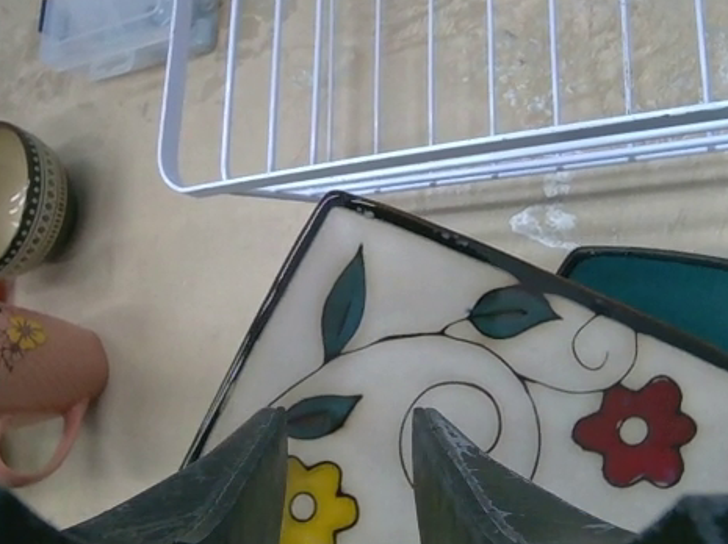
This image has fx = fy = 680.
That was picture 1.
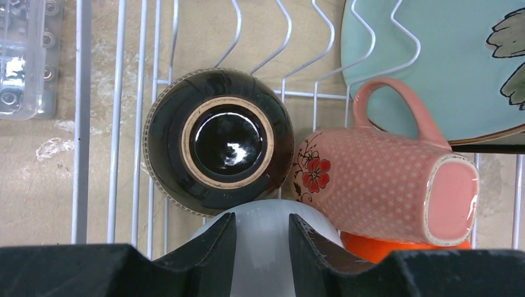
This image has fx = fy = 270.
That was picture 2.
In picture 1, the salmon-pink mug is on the left.
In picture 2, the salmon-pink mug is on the right.
